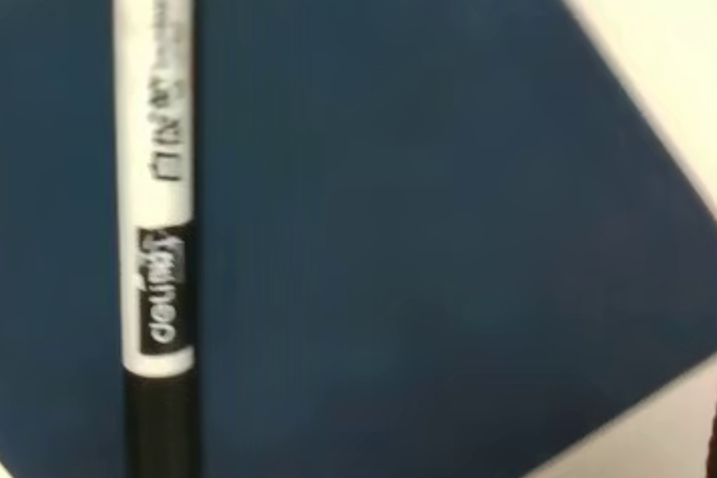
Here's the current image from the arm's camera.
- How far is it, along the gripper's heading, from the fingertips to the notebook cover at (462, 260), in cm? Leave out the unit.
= 13.1
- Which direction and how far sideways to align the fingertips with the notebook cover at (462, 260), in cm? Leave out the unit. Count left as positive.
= -5.4
